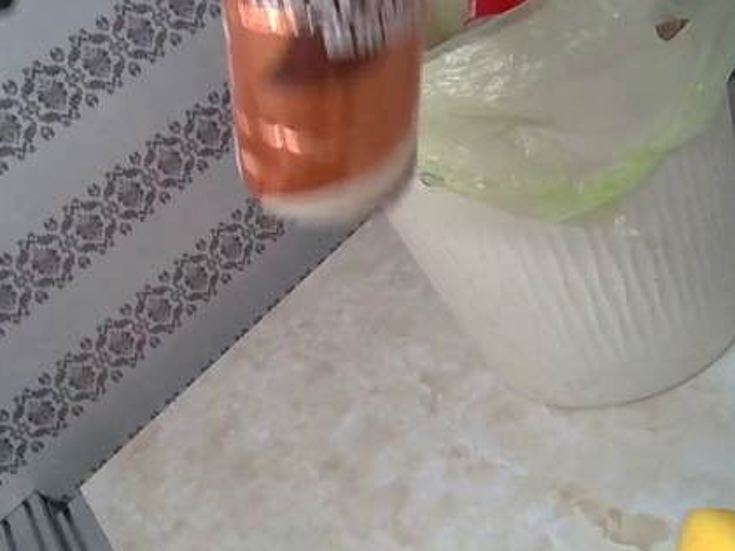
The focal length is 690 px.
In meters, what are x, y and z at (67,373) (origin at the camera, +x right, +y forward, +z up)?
(-0.348, 0.779, -0.114)

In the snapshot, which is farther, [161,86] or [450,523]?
[161,86]

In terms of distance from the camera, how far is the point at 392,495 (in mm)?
538

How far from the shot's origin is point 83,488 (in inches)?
29.16

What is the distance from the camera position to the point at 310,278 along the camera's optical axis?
2.812ft

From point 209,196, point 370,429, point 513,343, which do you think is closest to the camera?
point 513,343

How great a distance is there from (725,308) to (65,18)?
66.8cm

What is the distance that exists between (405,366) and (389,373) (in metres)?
0.016

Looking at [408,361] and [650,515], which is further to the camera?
[408,361]

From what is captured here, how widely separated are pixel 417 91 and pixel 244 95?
0.052m

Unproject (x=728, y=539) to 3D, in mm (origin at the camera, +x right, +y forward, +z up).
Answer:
(43, 84, -32)

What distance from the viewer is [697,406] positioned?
0.477 meters

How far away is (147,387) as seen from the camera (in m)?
0.840

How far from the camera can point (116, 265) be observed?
78.7cm

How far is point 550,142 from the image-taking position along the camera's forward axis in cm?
35.4

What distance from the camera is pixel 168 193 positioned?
80.7cm

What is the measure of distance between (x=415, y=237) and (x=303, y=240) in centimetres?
48.2
